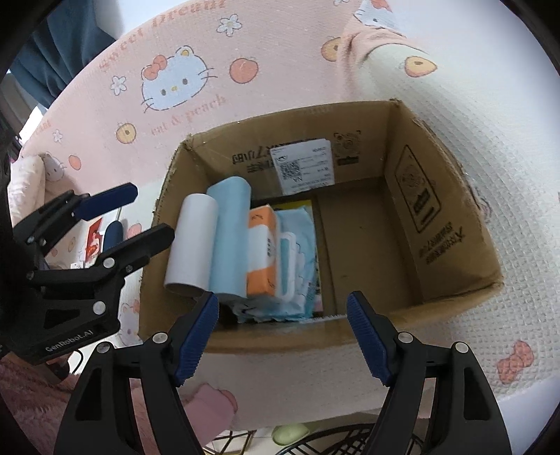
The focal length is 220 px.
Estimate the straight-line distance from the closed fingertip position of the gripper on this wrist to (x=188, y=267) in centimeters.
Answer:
9.5

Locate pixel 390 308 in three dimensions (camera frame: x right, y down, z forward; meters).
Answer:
(0.159, 0.106, 0.272)

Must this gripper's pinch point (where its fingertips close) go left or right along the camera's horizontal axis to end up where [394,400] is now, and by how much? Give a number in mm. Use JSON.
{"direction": "right", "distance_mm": 32}

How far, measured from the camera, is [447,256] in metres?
0.169

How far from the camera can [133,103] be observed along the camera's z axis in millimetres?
377

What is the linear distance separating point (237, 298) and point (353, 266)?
0.185 metres

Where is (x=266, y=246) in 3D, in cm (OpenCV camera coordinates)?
(-1.6, 1.3, 23.2)

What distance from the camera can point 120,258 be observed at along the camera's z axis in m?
0.087

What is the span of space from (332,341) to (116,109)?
67.0 cm

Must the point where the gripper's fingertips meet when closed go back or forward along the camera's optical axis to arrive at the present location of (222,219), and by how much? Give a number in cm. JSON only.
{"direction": "forward", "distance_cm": 10.6}

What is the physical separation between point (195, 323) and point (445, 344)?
35.2cm

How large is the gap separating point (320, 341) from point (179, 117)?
553 mm

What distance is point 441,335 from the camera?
9.38 inches

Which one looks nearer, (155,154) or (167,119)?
(167,119)

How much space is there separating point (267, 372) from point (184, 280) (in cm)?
21.0

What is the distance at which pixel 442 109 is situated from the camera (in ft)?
0.555

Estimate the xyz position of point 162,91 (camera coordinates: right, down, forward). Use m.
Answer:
(-0.290, -0.349, 0.378)

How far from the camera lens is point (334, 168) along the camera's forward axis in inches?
11.55

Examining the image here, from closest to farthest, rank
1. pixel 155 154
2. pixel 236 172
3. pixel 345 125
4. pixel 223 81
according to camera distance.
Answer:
pixel 345 125 < pixel 236 172 < pixel 223 81 < pixel 155 154

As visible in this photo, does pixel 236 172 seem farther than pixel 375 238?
No

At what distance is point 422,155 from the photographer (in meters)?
0.191

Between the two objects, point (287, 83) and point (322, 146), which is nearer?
point (322, 146)

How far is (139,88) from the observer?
1.156 feet

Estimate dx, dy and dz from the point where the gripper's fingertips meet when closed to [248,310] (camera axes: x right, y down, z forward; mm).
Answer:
(-41, 55, 119)

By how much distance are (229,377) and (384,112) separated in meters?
0.447

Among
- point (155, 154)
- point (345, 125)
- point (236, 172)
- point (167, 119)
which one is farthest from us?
point (155, 154)

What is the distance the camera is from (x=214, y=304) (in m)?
0.102
